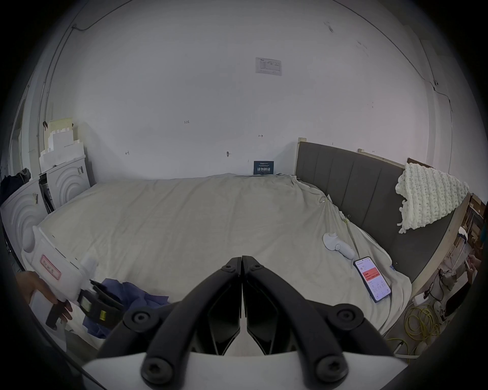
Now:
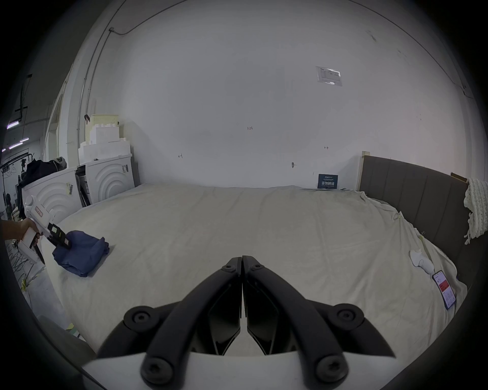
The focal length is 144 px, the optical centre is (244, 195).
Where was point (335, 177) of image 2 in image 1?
[271, 163]
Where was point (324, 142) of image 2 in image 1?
[258, 131]
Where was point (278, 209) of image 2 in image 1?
[203, 197]
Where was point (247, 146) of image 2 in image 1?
[185, 139]
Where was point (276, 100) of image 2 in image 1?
[212, 94]
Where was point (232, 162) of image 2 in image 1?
[172, 155]
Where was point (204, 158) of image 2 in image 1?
[147, 153]
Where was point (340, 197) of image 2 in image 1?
[270, 182]
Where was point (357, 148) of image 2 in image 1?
[294, 134]
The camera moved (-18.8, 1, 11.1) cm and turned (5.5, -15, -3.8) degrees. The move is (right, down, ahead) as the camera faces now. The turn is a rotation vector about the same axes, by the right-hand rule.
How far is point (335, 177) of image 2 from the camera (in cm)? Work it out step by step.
Same point in image 1: (271, 163)
Lens distortion: too large to triangulate
Depth by eye ≈ 103.2 cm
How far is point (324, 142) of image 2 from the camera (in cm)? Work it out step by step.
Same point in image 1: (258, 131)
Lens distortion: too large to triangulate
Depth by eye ≈ 97.3 cm
